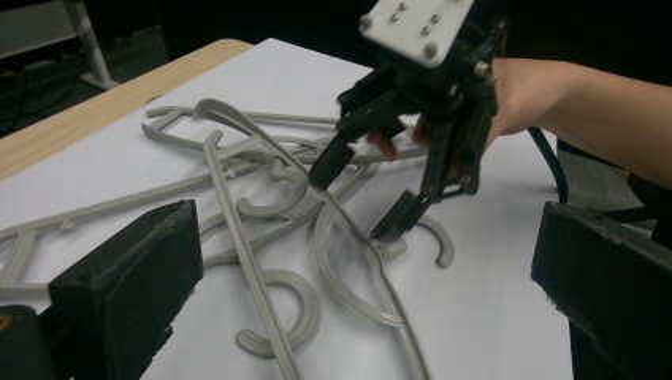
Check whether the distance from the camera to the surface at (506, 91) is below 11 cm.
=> No
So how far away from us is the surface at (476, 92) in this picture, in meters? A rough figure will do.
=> Maybe 0.21 m.
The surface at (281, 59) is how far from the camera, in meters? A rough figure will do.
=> Somewhere near 0.58 m.
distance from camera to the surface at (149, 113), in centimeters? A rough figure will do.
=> 43 cm.
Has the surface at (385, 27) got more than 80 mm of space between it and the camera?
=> Yes
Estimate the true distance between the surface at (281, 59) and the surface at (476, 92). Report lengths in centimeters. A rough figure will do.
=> The distance is about 45 cm.
